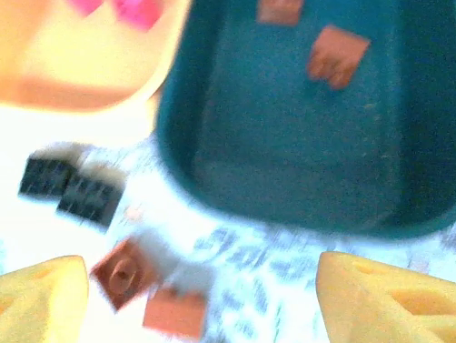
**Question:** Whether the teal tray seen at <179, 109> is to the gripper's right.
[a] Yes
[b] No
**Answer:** b

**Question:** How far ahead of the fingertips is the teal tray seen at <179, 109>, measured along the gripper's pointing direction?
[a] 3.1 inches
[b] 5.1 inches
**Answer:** b

